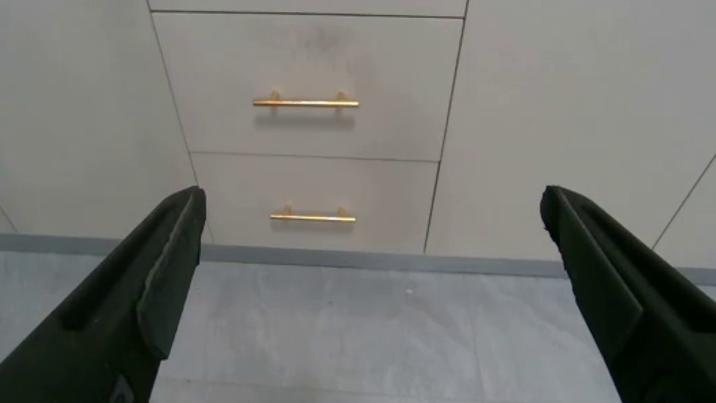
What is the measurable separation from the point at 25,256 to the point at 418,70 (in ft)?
3.198

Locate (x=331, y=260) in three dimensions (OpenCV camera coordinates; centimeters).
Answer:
(-5.8, 12.6, 95.1)

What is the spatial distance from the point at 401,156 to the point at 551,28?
0.271 meters

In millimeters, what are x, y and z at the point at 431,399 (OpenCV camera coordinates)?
(128, 348, 775)

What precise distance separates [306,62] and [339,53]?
4.7 centimetres

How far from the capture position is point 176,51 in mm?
599

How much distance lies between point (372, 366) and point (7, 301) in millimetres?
774

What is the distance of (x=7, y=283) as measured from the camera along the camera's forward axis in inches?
36.74

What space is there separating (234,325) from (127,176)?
13.43 inches

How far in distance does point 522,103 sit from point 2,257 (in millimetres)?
1141

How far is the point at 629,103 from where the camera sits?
653mm

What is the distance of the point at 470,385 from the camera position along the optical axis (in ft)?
2.606

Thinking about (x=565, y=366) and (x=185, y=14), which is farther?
(x=565, y=366)

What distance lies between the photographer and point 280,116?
66.6cm

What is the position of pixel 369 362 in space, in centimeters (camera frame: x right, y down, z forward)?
(2.1, 29.6, 81.0)

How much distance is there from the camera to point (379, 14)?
22.29 inches

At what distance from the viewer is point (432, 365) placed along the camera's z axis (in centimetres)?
81.2

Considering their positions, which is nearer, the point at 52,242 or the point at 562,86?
the point at 562,86

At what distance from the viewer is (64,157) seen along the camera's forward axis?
0.736m

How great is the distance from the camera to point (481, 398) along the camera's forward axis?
0.782 m

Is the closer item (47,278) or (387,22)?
(387,22)
